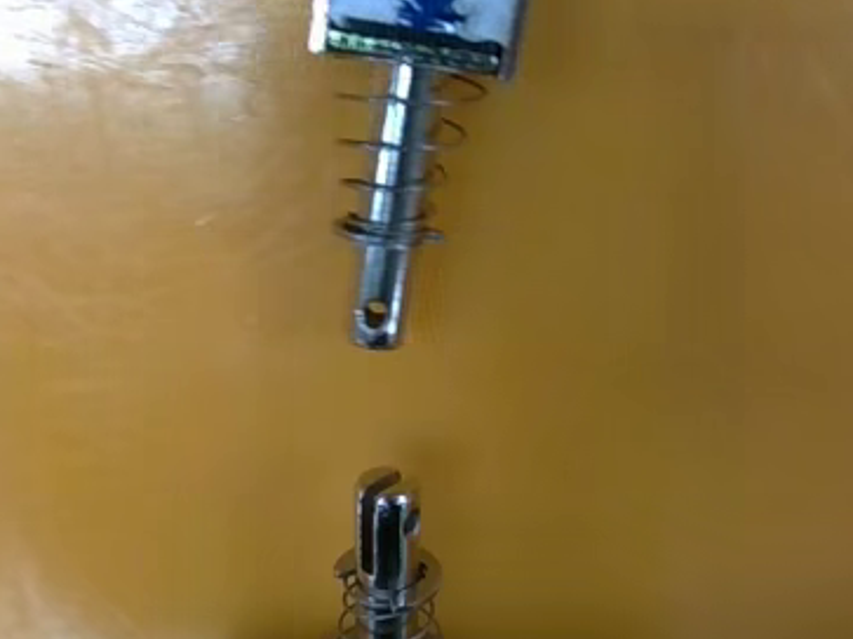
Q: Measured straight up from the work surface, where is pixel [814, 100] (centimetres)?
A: 0.0 centimetres
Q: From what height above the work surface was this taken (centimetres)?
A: 8.4 centimetres
